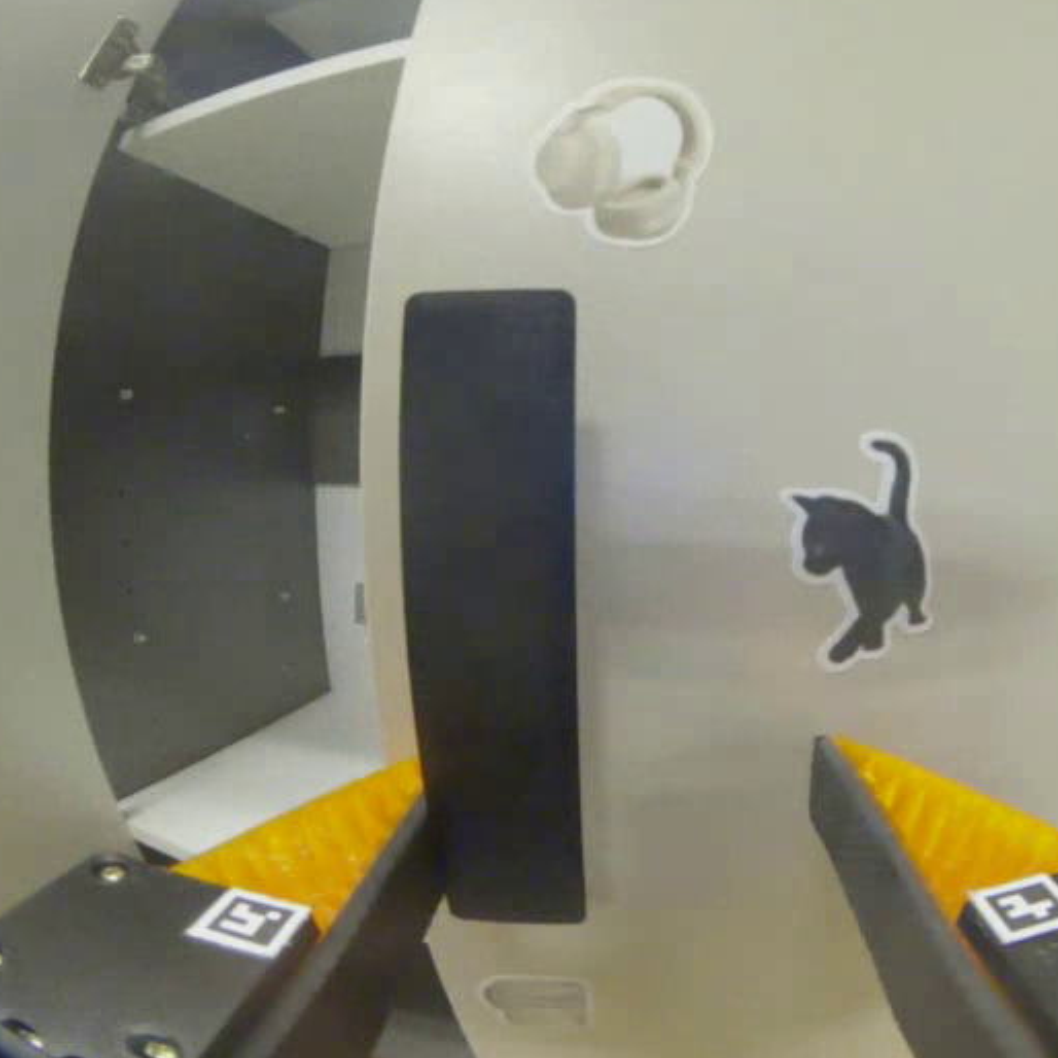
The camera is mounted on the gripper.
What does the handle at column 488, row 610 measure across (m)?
0.03 meters
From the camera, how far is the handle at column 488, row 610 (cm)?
12 centimeters
